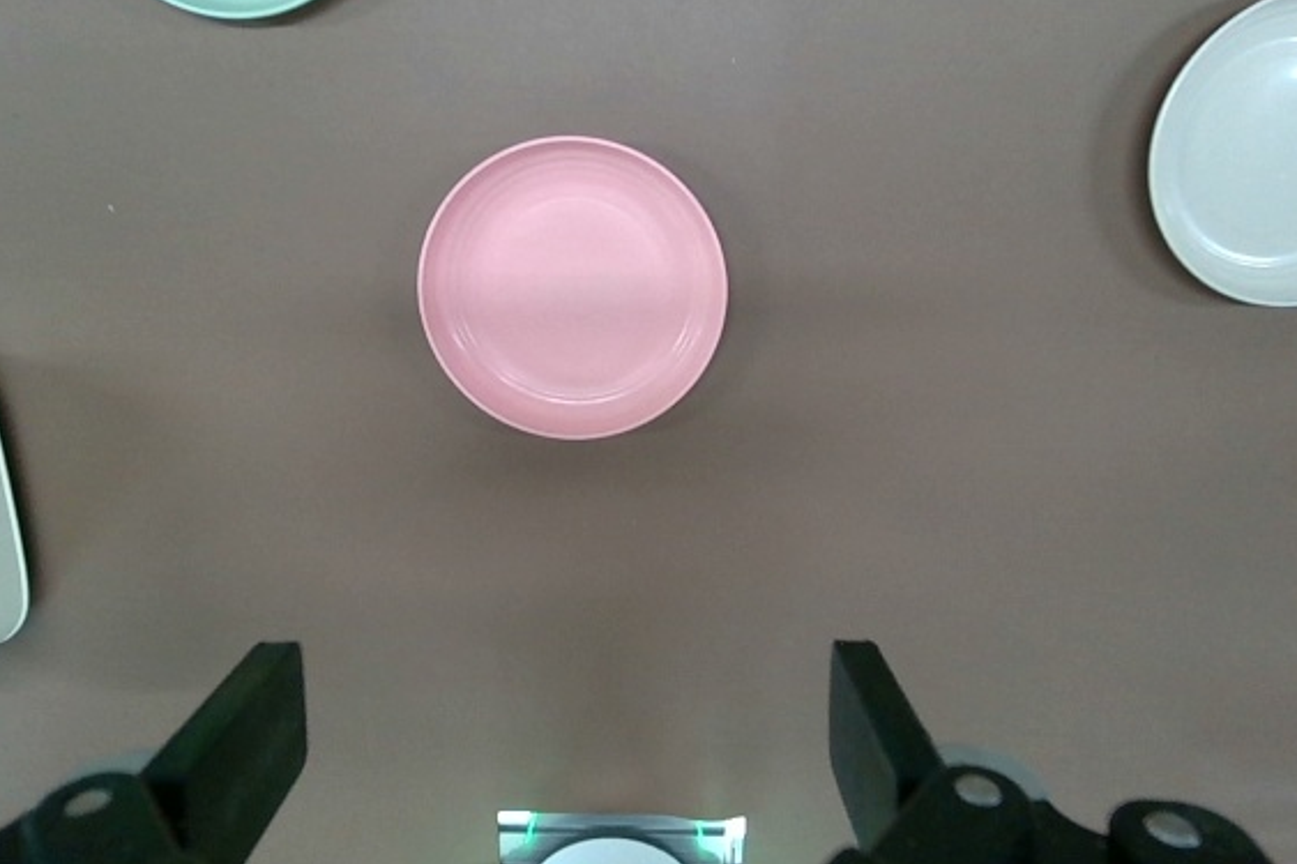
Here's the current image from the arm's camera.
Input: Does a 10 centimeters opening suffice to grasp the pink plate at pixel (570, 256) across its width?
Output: No
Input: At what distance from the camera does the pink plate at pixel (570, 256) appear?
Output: Approximately 0.591 meters
